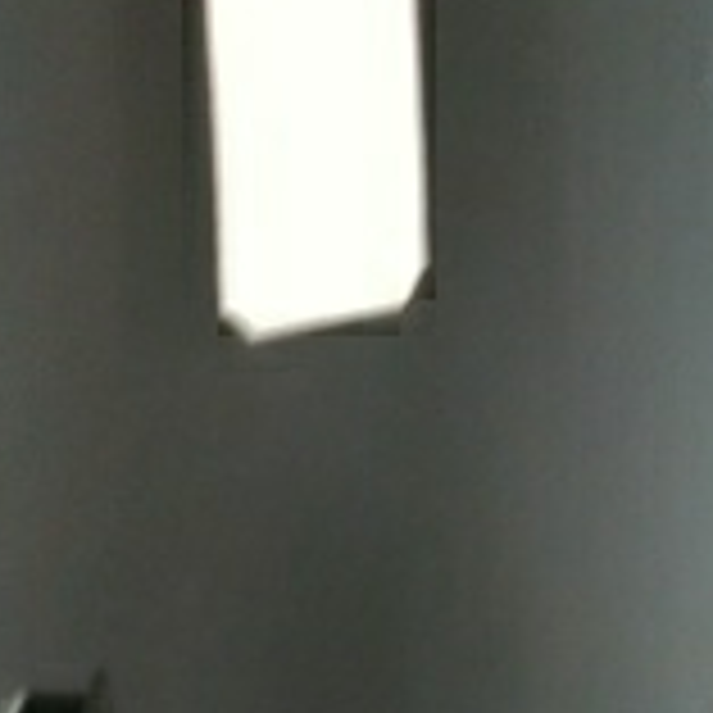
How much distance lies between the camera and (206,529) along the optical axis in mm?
136

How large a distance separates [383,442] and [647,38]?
2.73 inches

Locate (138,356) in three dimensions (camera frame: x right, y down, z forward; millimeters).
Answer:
(-42, 0, 138)

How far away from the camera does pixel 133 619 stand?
135mm

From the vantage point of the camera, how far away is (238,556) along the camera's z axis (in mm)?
136

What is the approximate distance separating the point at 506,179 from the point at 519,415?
26mm

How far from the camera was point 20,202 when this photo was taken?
13.9cm

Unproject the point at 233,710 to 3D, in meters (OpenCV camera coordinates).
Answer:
(-0.023, 0.037, 0.135)

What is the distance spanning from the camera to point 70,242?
0.139 metres

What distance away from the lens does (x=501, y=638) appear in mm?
136

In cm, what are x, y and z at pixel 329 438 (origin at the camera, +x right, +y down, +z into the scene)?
(-0.5, 0.9, 13.8)

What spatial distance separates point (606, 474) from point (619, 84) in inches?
1.72

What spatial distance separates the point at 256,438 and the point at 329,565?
0.064ft

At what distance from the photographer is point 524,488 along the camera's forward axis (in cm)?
13.8

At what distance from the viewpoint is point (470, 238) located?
14.0cm

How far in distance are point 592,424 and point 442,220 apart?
3.7 cm

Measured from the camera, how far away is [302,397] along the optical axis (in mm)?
138
